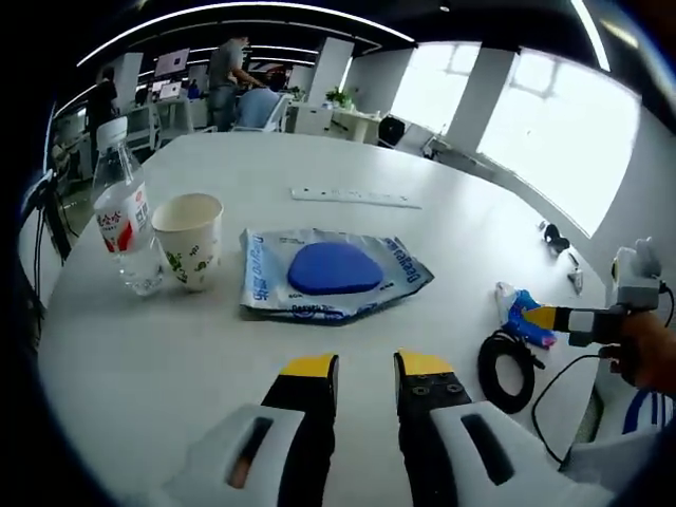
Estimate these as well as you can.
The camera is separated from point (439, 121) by 2.86 m.
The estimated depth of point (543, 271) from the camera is 0.49 m.
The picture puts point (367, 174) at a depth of 0.57 m.
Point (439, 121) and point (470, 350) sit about 3.66 m from each other.
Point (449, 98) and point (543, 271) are 3.38 m apart.
